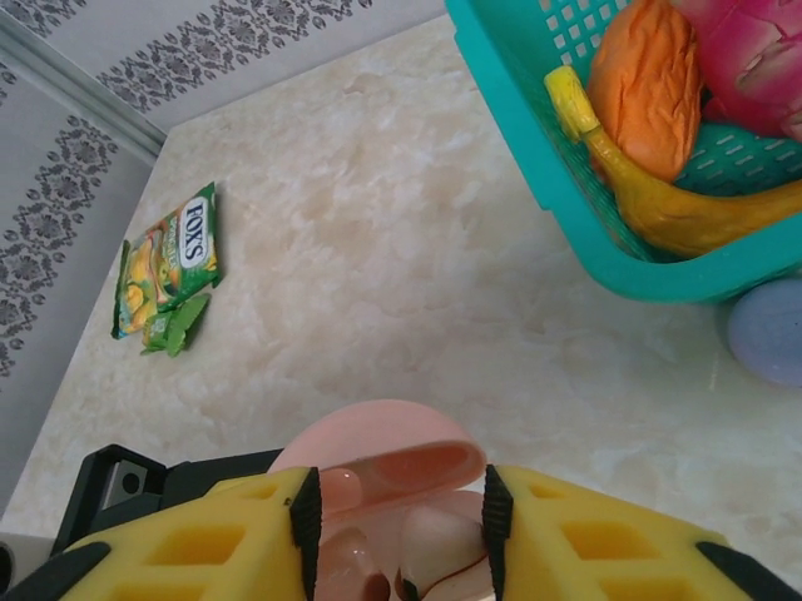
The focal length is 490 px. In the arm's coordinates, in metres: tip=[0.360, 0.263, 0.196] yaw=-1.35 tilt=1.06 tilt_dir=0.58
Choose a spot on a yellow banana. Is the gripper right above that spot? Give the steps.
Yellow banana: at (689, 224)
Where the gripper would land: (421, 496)
Offset right in the picture: about 0.071 m
Offset up in the picture: about 0.129 m
Picture right, in the arm's axes = (cos(yaw), sin(yaw)) = (cos(-1.35), sin(-1.35)) = (0.219, -0.976)
Picture up, in the arm's axes = (-sin(yaw), cos(yaw)) = (0.976, 0.219)
Move = offset right * picture right + offset up * picture up = 0.071 * (0.219, -0.976) + 0.129 * (0.976, 0.219) = (0.141, -0.041) m
Target = tip + move = (0.360, 0.263) + (0.141, -0.041) = (0.501, 0.222) m
Distance to move = sqrt(0.141^2 + (-0.041)^2) = 0.147 m
Lined up (within 0.02 m)? 0.147 >= 0.02, so no
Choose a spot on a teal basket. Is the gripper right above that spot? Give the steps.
Teal basket: at (514, 43)
Where the gripper would land: (421, 496)
Offset right in the picture: about 0.012 m
Offset up in the picture: about 0.287 m
Picture right, in the arm's axes = (cos(yaw), sin(yaw)) = (cos(-1.35), sin(-1.35)) = (0.219, -0.976)
Picture up, in the arm's axes = (-sin(yaw), cos(yaw)) = (0.976, 0.219)
Move = offset right * picture right + offset up * picture up = 0.012 * (0.219, -0.976) + 0.287 * (0.976, 0.219) = (0.283, 0.051) m
Target = tip + move = (0.360, 0.263) + (0.283, 0.051) = (0.643, 0.314) m
Distance to move = sqrt(0.283^2 + 0.051^2) = 0.288 m
Lined up (within 0.02 m)? 0.288 >= 0.02, so no
